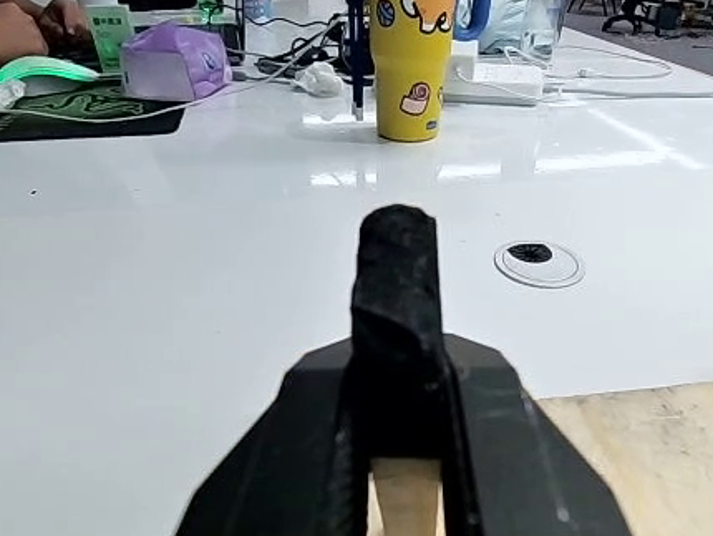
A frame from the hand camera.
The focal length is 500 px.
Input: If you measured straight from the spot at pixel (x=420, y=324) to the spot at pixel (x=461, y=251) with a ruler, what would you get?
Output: It's about 27.6 cm.
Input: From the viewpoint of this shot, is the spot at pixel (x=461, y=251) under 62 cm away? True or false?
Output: true
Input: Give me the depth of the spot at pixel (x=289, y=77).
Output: Close to 76.8 cm.
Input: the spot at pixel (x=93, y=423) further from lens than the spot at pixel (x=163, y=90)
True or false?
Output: false
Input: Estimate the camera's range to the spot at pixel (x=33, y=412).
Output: It's 22.8 cm away.
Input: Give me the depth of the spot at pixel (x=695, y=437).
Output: Estimated at 17.3 cm.
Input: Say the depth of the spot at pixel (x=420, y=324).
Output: Somewhere near 7.0 cm.
